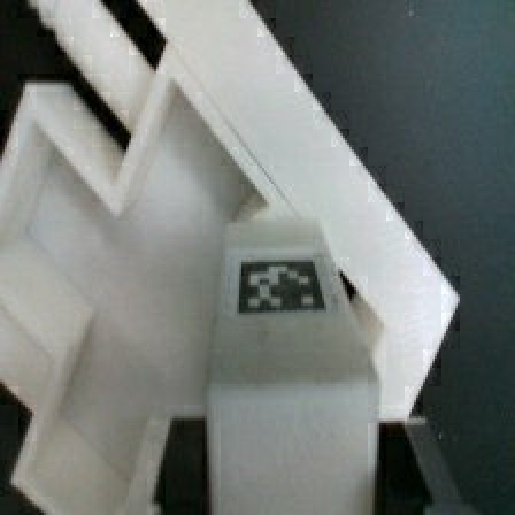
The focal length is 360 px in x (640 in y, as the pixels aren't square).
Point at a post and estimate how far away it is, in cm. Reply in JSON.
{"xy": [281, 346], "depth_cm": 7.1}
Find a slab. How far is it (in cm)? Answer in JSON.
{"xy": [93, 219], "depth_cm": 14.4}
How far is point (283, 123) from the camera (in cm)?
11.6
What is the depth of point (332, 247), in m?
0.12
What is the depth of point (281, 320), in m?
0.08
